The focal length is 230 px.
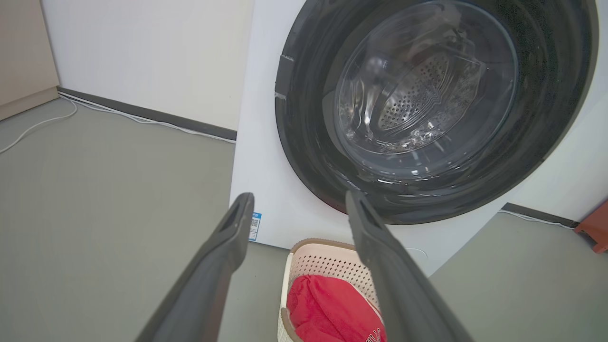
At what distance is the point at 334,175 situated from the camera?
17.53 inches

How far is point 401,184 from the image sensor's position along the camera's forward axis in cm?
44.9

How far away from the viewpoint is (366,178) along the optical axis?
453 mm

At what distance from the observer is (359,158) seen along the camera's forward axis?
0.45m

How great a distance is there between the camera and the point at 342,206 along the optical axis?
1.548 ft

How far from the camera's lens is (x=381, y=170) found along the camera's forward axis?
17.87 inches

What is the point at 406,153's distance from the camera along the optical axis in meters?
0.45

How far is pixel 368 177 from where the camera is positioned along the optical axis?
0.45m
